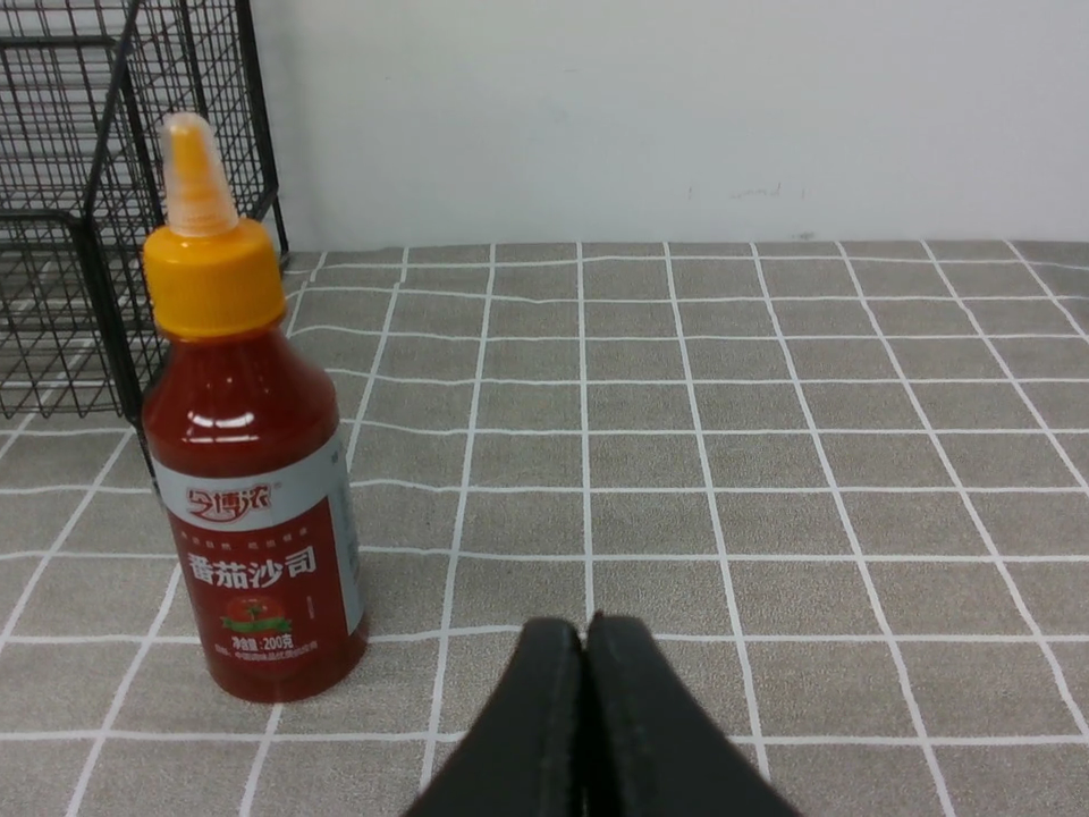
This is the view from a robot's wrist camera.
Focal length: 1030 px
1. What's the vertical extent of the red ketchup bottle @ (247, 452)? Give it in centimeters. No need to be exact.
17
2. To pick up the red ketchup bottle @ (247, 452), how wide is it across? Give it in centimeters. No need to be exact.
5
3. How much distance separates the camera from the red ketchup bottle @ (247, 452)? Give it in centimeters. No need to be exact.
27
